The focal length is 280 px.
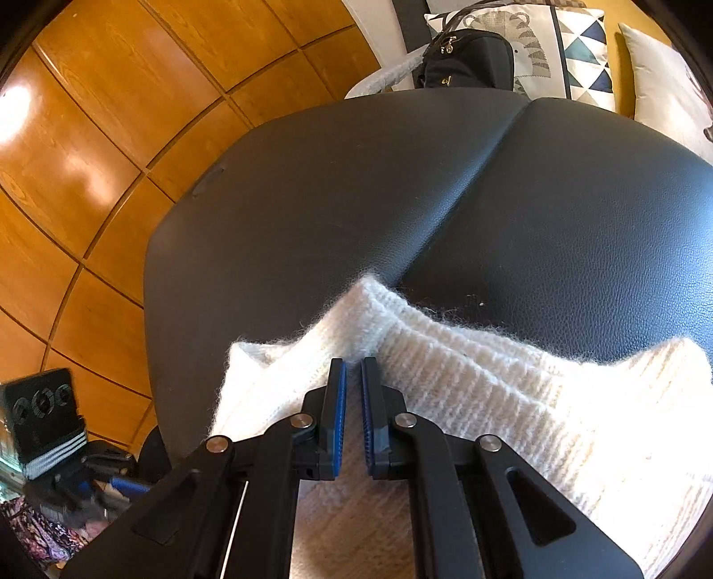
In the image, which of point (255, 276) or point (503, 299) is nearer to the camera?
point (503, 299)

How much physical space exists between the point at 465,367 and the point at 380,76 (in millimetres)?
698

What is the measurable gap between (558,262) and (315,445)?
13.8 centimetres

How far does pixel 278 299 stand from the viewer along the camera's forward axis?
190mm

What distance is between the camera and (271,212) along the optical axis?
26.8 cm

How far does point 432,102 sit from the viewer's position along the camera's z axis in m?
0.260

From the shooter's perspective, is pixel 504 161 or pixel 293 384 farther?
pixel 504 161

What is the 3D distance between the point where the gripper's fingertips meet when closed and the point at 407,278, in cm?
5.9

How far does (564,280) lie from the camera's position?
10.5 centimetres

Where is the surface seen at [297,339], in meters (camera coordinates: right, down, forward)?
(-0.033, 0.027, 0.162)

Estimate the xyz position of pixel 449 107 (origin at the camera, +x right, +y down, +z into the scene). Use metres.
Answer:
(0.109, -0.210, 0.239)

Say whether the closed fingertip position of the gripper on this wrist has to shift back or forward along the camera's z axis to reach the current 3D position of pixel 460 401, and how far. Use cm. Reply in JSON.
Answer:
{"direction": "back", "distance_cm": 2.9}

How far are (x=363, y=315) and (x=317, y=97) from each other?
1191 mm

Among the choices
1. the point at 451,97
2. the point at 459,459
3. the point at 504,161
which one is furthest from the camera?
the point at 451,97

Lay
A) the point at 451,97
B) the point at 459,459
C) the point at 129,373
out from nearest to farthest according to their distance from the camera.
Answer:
the point at 459,459 < the point at 451,97 < the point at 129,373

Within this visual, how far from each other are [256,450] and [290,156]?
14.47 inches

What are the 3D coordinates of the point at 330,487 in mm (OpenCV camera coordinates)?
(-10, 86, 100)

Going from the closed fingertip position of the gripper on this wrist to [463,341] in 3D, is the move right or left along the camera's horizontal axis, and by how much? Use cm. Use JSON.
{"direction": "right", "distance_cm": 4.8}

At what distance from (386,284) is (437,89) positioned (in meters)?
0.319

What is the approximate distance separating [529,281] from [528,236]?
0.030 metres

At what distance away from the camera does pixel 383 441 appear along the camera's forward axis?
71 mm

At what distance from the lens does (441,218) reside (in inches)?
6.35

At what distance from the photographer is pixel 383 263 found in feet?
0.534

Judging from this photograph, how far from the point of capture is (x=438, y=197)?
0.172 meters

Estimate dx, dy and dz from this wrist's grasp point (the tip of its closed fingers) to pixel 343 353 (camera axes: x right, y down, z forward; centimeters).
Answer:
(-0.5, -0.8, 0.1)

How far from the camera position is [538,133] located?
0.162 m
